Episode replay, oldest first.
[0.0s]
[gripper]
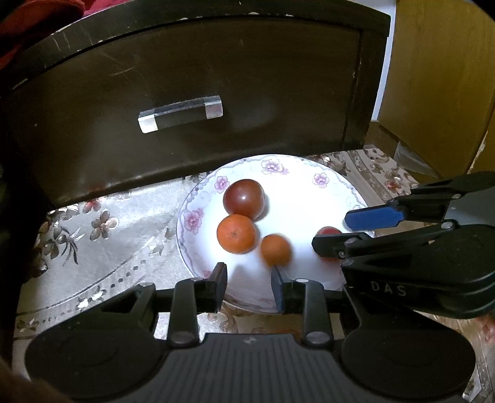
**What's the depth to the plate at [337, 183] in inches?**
9.2 inches

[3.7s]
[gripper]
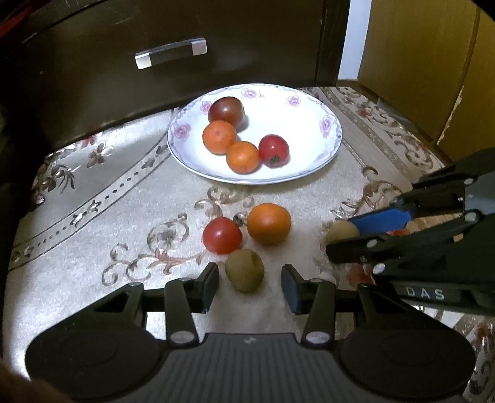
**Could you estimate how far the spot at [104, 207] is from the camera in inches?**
8.0 inches

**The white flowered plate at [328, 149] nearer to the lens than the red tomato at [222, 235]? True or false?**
false

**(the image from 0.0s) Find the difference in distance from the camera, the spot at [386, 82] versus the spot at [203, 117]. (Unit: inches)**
16.6 inches

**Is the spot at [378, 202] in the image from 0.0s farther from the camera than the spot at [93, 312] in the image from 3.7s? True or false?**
true

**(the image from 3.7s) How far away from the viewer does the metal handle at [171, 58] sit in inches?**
8.7 inches

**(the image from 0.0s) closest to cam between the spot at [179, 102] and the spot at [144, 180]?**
the spot at [179, 102]

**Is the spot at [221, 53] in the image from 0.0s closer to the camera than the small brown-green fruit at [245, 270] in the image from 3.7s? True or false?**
false

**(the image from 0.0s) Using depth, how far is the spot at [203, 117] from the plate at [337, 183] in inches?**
6.2 inches

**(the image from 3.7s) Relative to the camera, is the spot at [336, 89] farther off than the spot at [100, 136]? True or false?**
true

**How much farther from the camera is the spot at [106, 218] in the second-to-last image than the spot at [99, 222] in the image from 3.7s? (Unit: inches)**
2.0 inches

